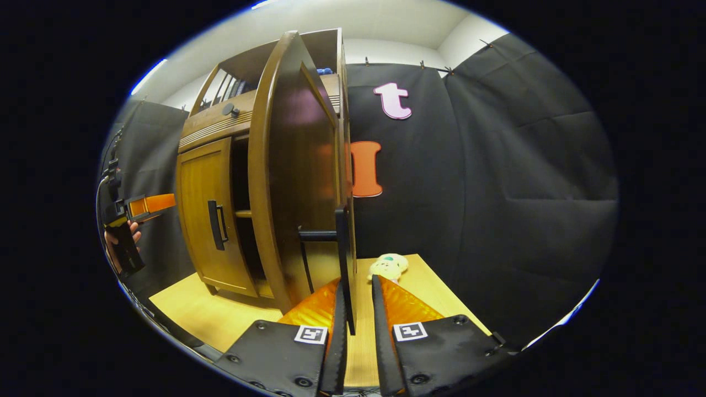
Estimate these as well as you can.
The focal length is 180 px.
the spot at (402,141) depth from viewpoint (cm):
81
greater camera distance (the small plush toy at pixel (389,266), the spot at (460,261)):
spot at (460,261)
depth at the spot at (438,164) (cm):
80
